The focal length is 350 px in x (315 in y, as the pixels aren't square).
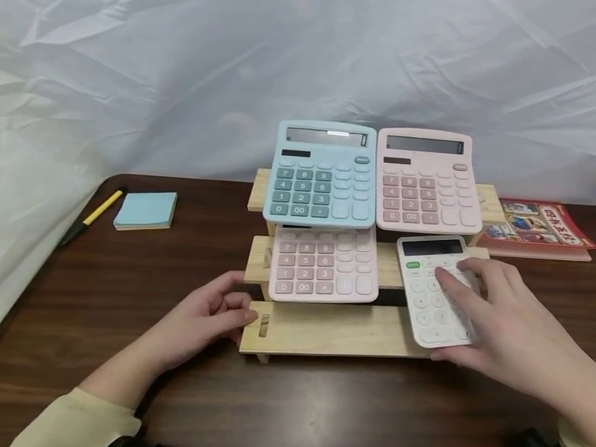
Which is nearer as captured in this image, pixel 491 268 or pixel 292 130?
pixel 491 268

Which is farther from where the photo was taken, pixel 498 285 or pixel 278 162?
pixel 278 162

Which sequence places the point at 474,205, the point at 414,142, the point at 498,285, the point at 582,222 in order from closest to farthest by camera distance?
the point at 498,285 < the point at 474,205 < the point at 414,142 < the point at 582,222

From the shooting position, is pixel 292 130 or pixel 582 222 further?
pixel 582 222

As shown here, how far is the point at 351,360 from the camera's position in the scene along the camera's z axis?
43.9cm

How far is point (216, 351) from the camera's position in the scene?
46.3 centimetres

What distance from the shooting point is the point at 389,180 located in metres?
0.388

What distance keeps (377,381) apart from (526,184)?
1.462ft

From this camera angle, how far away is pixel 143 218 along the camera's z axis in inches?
23.44

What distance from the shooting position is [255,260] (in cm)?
42.1

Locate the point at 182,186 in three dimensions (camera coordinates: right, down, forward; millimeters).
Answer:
(-231, -84, 765)

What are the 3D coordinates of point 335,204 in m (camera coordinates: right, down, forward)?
(0.041, -0.023, 0.375)

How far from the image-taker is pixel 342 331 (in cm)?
41.6

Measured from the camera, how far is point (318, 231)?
41.5cm

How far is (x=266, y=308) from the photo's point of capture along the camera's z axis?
0.439 metres

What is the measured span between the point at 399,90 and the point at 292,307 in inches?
13.13

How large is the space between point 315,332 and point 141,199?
15.35 inches

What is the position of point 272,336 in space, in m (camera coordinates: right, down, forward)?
(-0.028, 0.146, 0.420)

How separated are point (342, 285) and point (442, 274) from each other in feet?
0.375

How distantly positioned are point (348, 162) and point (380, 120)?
0.117 metres

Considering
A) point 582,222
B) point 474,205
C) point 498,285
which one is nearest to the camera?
point 498,285

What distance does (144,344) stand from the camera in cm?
39.0

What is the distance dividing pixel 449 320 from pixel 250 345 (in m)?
0.226
